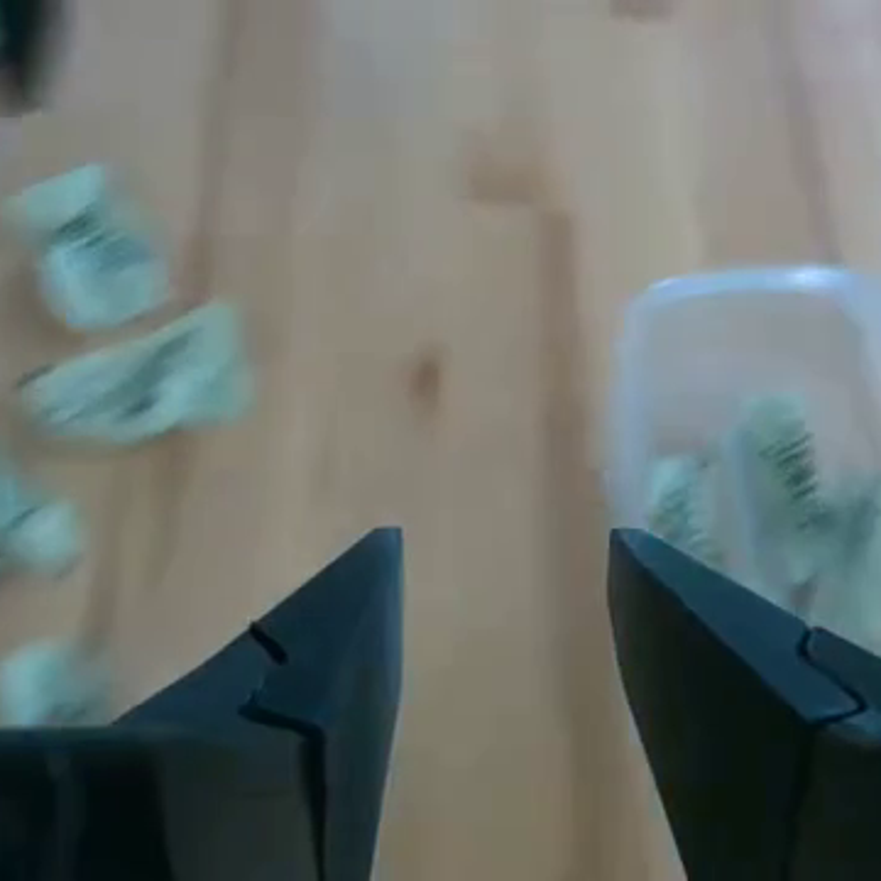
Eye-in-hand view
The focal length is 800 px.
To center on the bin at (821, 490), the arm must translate right.
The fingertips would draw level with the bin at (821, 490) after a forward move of 105 millimetres.
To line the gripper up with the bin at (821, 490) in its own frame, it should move 93 millimetres to the right and 35 millimetres down.
